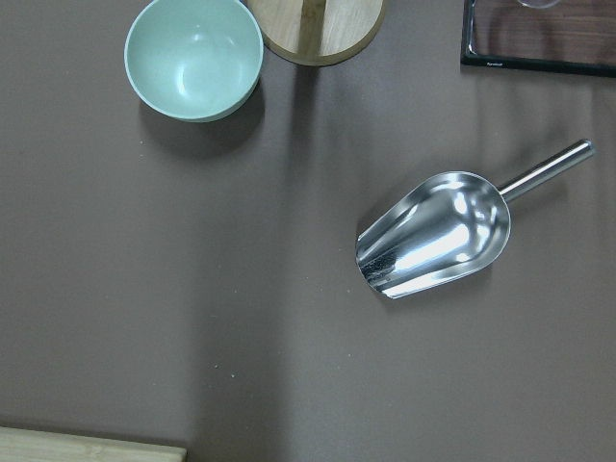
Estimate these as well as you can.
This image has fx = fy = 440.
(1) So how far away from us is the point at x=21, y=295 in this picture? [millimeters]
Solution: The point at x=21, y=295 sits about 460 millimeters away.
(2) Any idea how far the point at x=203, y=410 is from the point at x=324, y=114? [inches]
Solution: roughly 12.9 inches
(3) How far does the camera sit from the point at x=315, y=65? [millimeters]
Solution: Around 481 millimeters.
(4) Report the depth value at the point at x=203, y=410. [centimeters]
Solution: The point at x=203, y=410 sits about 44.0 centimeters away.
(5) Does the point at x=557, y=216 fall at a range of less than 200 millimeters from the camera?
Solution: No.
